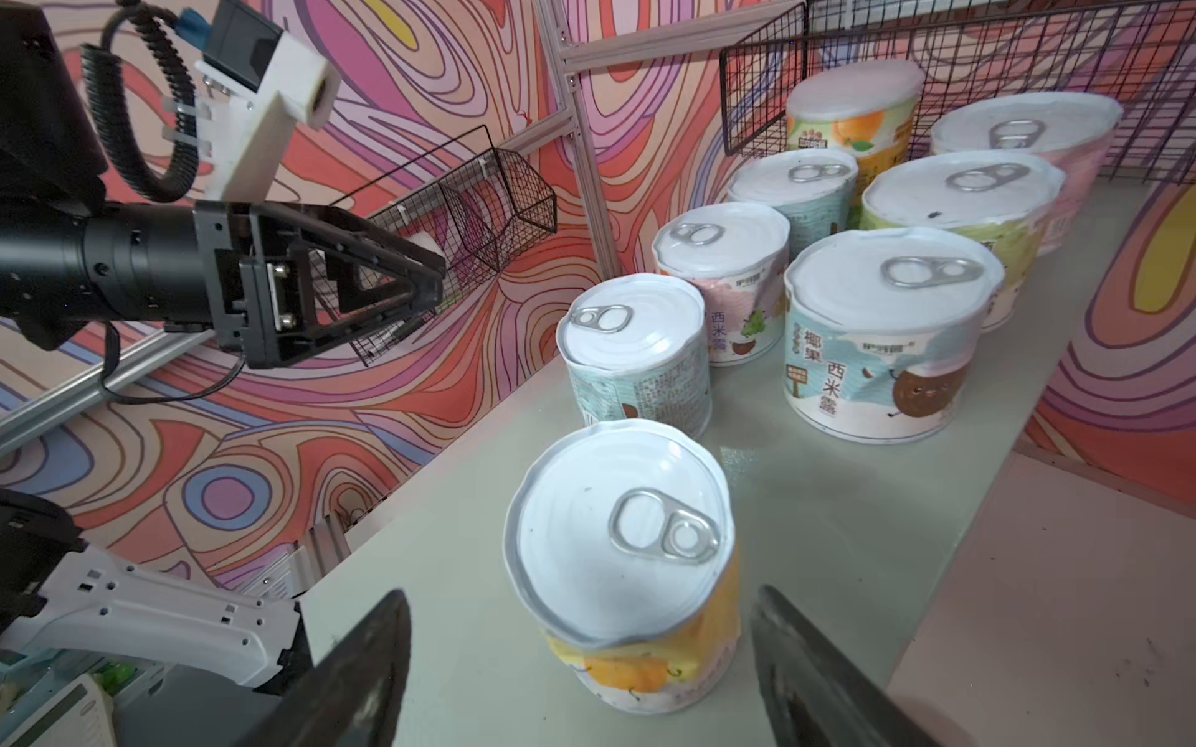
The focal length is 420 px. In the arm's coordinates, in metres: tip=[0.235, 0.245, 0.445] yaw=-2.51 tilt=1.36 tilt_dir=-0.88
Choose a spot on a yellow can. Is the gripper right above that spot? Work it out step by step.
Yellow can: pixel (620, 556)
Going straight down, the gripper lands at: (593, 654)
Offset right in the picture ≈ 0.010 m
Offset up in the picture ≈ 0.024 m
Picture right, in the arm's axes = (cos(yaw), sin(yaw)) = (cos(-2.51), sin(-2.51)) = (-0.807, -0.590)
Picture up, in the arm's axes = (-sin(yaw), cos(yaw)) = (0.590, -0.807)
Move = offset right * picture right + offset up * picture up = 0.010 * (-0.807, -0.590) + 0.024 * (0.590, -0.807) = (0.006, -0.025) m
Goal = tip + move = (0.235, 0.245) + (0.006, -0.025) = (0.241, 0.220) m
Length of the move = sqrt(0.006^2 + (-0.025)^2) = 0.026 m
Lined up (within 0.02 m)? 0.026 >= 0.02, so no
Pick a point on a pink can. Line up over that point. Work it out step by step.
Pink can: pixel (724, 247)
Going straight down, the gripper lands at: (593, 654)
Offset right in the picture ≈ 0.085 m
Offset up in the picture ≈ 0.181 m
Picture right, in the arm's axes = (cos(yaw), sin(yaw)) = (cos(-2.51), sin(-2.51)) = (-0.807, -0.590)
Picture up, in the arm's axes = (-sin(yaw), cos(yaw)) = (0.590, -0.807)
Move = offset right * picture right + offset up * picture up = 0.085 * (-0.807, -0.590) + 0.181 * (0.590, -0.807) = (0.038, -0.196) m
Goal = tip + move = (0.235, 0.245) + (0.038, -0.196) = (0.273, 0.049) m
Length of the move = sqrt(0.038^2 + (-0.196)^2) = 0.200 m
Lined up already (within 0.02 m)? 0.200 >= 0.02, so no
